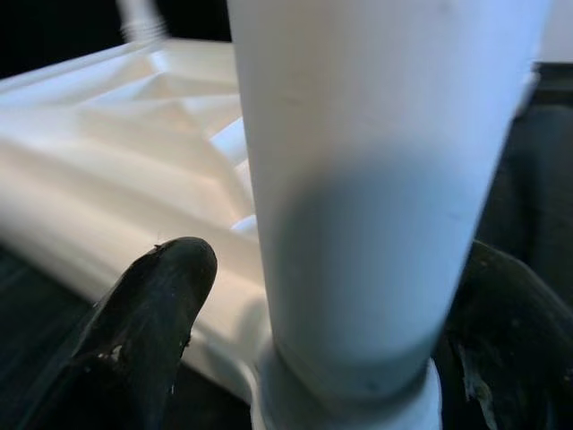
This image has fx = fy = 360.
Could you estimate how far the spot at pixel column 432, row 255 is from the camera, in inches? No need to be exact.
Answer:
That's 2 inches.
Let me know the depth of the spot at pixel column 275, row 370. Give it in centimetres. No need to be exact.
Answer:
It's roughly 8 centimetres from the lens.
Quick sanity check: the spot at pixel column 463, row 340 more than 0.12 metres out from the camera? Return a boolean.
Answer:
False
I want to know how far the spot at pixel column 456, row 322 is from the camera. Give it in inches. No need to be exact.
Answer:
I'd say 3 inches.
